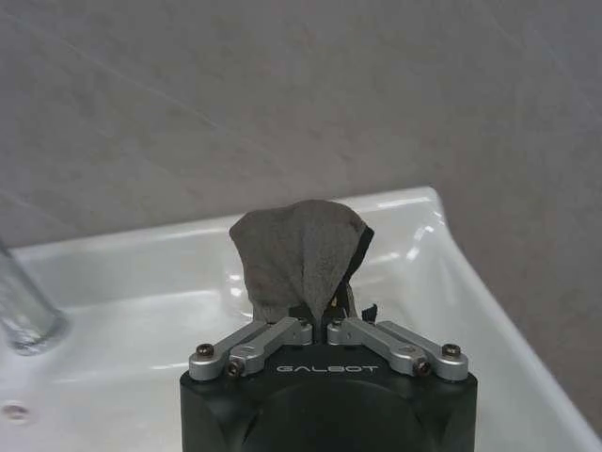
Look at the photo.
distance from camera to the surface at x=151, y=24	27.7 centimeters
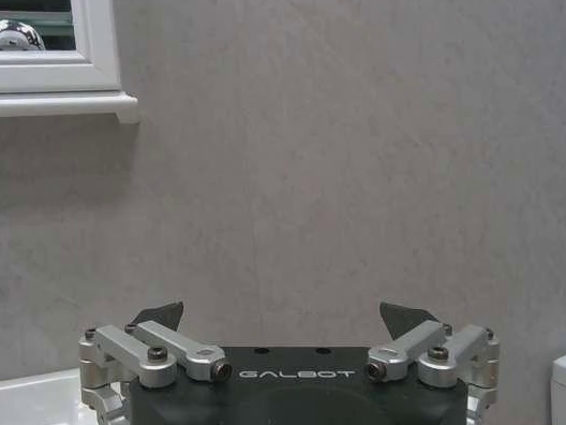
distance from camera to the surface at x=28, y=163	57.0 centimeters
